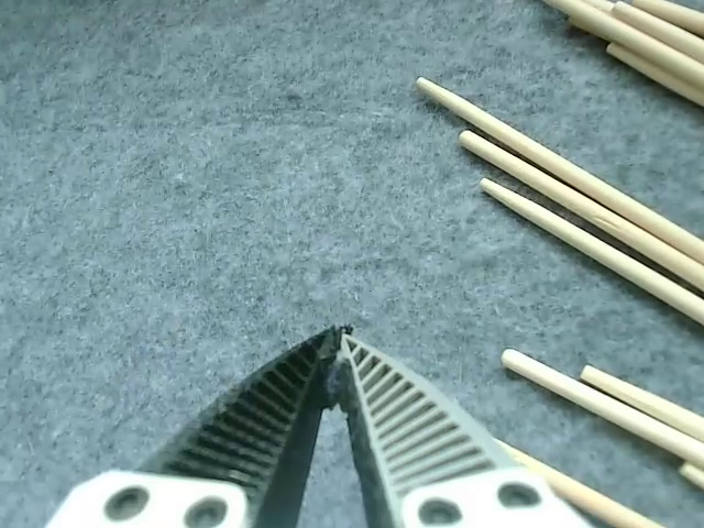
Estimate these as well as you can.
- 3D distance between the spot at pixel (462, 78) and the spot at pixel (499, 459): 14 centimetres.
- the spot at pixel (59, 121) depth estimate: 25 centimetres.
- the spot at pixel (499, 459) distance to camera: 8 centimetres.
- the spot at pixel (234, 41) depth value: 23 centimetres.
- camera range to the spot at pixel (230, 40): 23 centimetres.
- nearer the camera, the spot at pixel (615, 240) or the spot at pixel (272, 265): The spot at pixel (615, 240).
